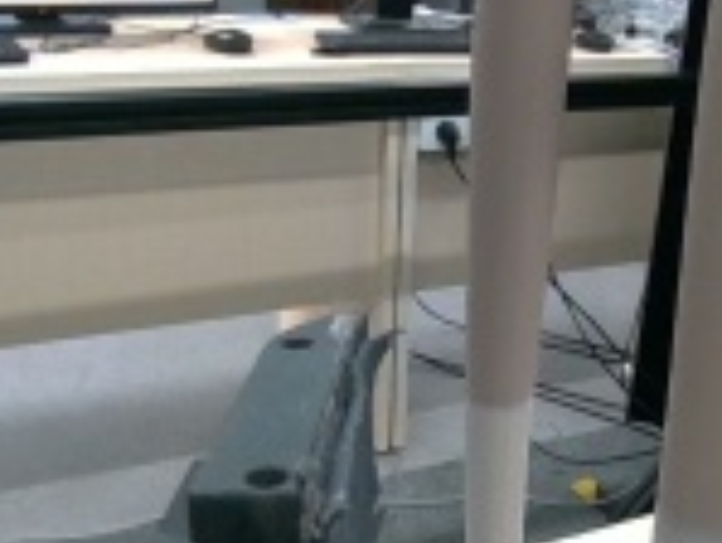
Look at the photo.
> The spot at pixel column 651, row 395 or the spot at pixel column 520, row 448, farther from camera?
the spot at pixel column 651, row 395
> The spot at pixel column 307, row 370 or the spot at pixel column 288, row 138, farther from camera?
the spot at pixel column 288, row 138
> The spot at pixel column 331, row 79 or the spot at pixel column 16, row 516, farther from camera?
the spot at pixel column 16, row 516
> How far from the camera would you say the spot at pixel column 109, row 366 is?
7.7 feet
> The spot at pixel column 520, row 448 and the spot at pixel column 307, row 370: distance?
0.4 feet
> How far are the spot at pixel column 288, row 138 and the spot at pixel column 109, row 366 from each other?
2.9 feet
